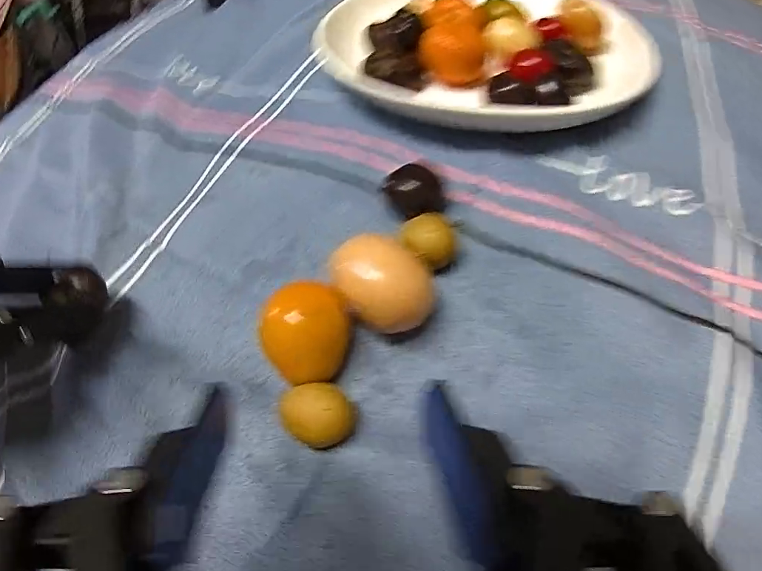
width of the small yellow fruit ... 28 mm
